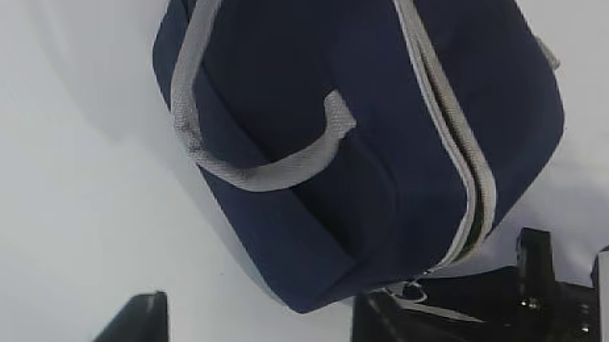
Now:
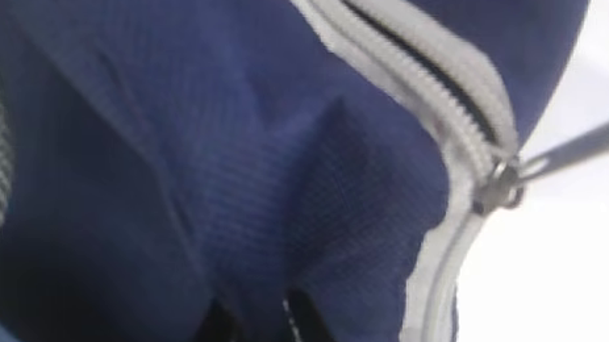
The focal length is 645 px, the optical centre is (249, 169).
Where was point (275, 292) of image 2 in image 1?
moved
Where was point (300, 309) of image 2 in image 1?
on the gripper
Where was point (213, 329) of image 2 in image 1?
on the gripper
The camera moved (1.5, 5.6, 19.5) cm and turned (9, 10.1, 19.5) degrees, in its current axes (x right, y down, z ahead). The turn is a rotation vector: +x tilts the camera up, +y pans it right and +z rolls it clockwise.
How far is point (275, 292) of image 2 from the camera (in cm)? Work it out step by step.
Match in image 1: it moved, so can't triangulate
Depth by eye ≈ 10.1 cm
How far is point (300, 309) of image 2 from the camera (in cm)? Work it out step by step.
Match in image 1: it moves with the camera, so can't triangulate
Depth by eye ≈ 10.7 cm
